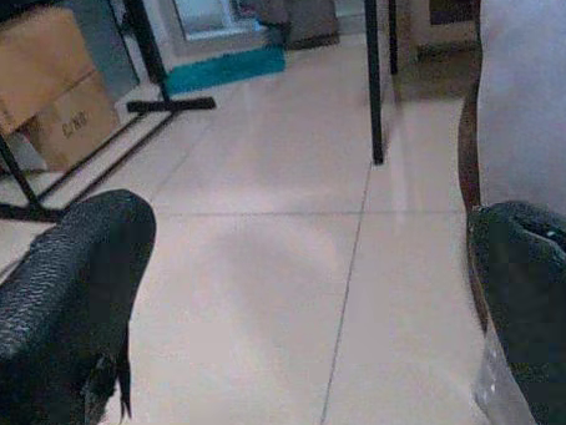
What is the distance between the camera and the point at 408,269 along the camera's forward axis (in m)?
0.92

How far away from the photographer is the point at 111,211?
0.08m

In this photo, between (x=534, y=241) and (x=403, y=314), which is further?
(x=403, y=314)

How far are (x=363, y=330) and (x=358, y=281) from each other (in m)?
0.11

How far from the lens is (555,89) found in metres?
0.29

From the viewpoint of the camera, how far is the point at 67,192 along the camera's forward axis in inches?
55.60

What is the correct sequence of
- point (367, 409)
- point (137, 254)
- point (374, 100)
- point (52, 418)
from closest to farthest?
point (52, 418)
point (137, 254)
point (367, 409)
point (374, 100)

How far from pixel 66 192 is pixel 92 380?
1.46m

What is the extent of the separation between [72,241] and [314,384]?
750mm

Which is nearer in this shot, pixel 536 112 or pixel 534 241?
pixel 534 241

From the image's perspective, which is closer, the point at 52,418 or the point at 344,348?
the point at 52,418

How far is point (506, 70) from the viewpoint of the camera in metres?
0.32

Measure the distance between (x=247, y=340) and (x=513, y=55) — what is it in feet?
2.19

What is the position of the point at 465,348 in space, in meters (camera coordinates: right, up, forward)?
(0.275, -0.203, 0.772)

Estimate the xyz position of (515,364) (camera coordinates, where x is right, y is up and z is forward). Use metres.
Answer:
(0.041, -0.026, 0.090)

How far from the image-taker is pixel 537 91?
0.30m

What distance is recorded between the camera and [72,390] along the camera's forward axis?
0.225ft

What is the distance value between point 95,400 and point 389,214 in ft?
3.30

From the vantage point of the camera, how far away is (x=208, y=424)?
0.76 m

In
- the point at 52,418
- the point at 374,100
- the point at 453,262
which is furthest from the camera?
the point at 374,100

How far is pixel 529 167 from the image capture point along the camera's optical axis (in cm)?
30.3

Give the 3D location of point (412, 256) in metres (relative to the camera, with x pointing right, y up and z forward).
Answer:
(0.239, -0.080, 0.943)

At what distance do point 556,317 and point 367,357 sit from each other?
0.75 meters
